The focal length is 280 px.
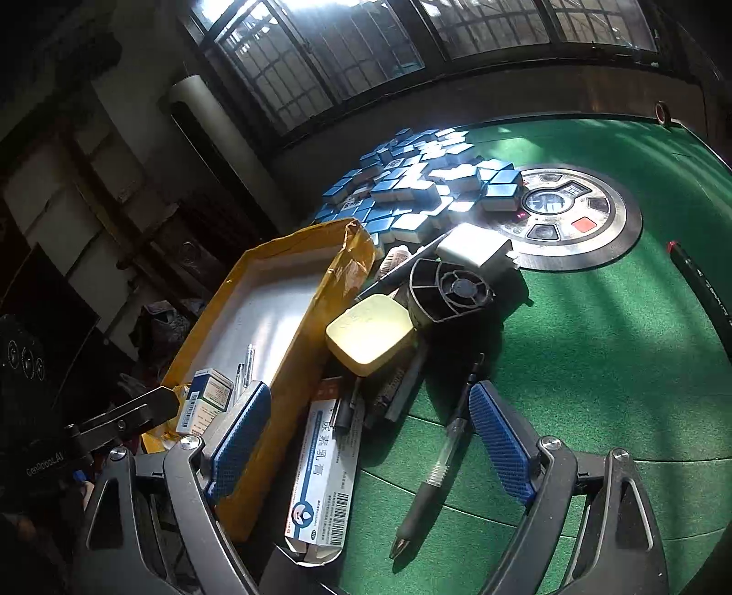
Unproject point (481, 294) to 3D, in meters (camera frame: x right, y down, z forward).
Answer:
(0.086, -0.012, 0.200)

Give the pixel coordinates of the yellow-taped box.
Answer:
(284, 347)

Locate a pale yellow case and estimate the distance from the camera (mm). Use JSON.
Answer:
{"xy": [370, 333], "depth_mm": 204}

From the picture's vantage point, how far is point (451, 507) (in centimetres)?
13.0

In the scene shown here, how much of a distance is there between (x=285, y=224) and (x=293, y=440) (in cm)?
188.2

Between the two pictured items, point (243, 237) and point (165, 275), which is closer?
point (243, 237)

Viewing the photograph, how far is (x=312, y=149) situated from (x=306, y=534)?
186.3 cm

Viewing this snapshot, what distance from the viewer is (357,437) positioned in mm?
187

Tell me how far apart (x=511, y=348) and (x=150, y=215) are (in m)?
1.94

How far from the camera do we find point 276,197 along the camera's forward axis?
1780 millimetres

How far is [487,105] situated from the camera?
959 millimetres

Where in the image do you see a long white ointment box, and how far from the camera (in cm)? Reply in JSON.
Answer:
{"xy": [320, 480], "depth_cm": 15.9}

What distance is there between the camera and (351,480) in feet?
0.54

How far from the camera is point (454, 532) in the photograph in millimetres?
117

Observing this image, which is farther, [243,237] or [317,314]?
[243,237]

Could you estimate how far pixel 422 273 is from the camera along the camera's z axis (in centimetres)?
21.2

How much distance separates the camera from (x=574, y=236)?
0.21 metres

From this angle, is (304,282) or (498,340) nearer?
(498,340)

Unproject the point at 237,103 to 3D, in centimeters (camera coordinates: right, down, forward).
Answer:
(-91.2, -144.9, 142.0)

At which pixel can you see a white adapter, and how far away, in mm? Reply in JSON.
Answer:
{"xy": [471, 249], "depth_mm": 227}

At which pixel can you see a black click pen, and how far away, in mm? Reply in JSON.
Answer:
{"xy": [438, 462], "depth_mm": 150}

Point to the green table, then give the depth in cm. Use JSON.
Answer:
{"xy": [594, 343], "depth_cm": 14.7}

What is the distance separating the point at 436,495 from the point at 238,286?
0.38m
